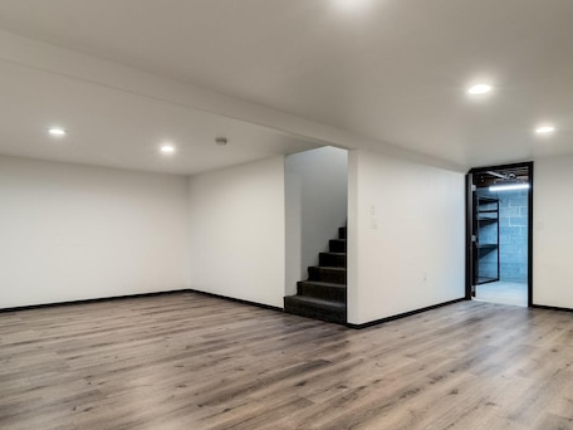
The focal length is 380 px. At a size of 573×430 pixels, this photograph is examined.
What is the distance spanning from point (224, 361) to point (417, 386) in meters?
1.59

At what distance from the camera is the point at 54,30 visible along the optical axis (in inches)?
82.3

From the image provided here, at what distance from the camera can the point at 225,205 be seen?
21.1ft

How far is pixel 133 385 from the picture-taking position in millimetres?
2741

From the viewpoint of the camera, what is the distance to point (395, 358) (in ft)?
11.5

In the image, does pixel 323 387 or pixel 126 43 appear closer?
pixel 126 43

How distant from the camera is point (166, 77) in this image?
273cm

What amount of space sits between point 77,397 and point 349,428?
6.07ft

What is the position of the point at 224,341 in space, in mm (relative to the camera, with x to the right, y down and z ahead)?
(-666, 1342, 3946)

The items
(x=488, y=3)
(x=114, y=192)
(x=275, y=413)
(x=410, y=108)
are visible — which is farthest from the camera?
(x=114, y=192)

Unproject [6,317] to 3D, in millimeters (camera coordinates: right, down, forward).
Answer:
(-3754, 1375, 4763)

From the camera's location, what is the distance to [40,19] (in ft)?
6.50

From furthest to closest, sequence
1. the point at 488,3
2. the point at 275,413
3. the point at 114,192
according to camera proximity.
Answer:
the point at 114,192 > the point at 275,413 > the point at 488,3

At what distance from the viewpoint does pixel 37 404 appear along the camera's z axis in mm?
2380

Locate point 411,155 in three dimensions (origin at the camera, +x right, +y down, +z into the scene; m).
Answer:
(1.68, -0.80, 5.43)

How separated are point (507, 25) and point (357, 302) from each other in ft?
10.3

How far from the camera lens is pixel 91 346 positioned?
365cm

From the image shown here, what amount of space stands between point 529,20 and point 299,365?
2813 mm

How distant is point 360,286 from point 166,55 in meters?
3.27

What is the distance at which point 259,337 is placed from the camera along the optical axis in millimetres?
4116

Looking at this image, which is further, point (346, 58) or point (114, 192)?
point (114, 192)

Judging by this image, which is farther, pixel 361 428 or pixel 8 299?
pixel 8 299

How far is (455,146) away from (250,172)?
2.86 meters
